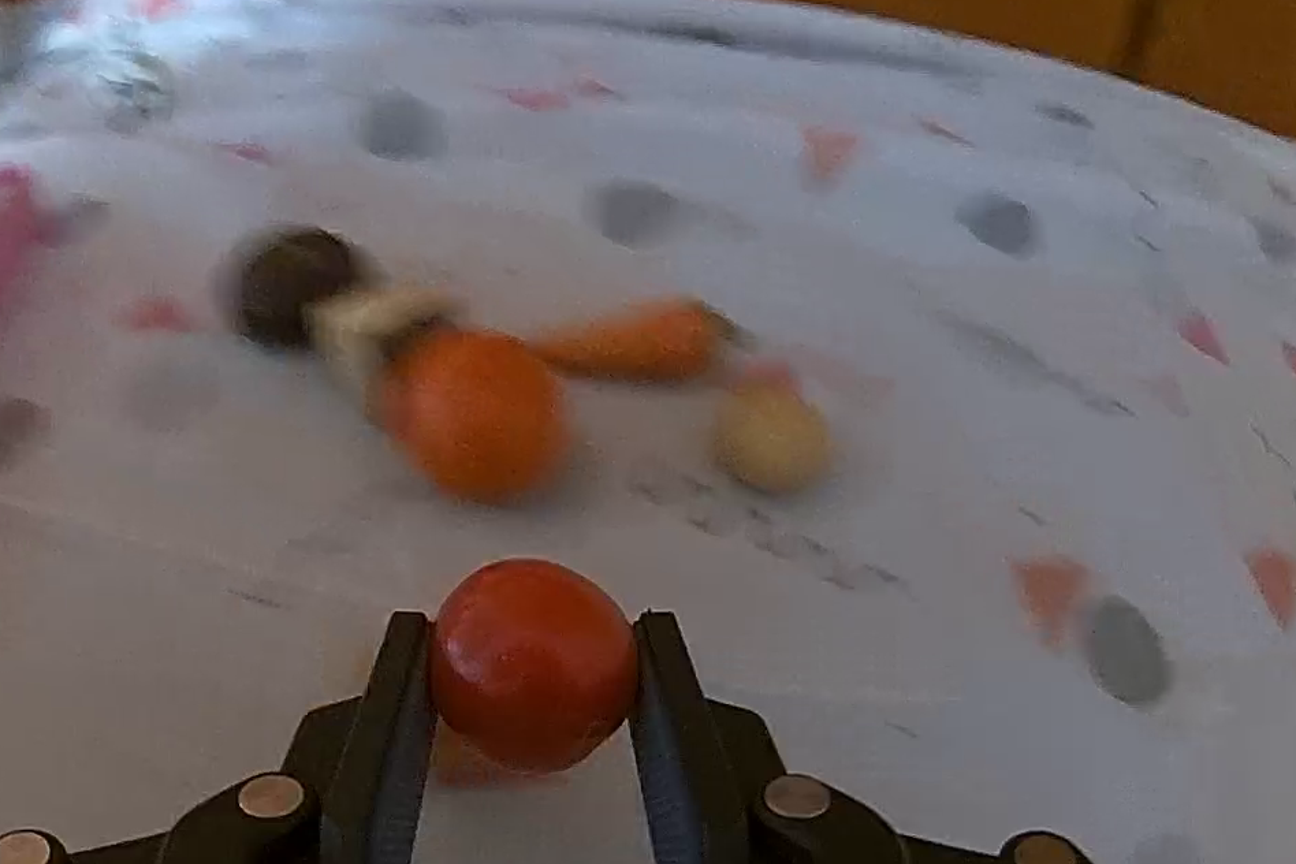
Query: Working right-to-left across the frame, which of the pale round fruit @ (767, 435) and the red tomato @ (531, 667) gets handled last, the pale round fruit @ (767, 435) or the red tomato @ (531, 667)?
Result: The red tomato.
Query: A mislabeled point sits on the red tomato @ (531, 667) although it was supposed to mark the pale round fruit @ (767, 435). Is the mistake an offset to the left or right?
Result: Left.
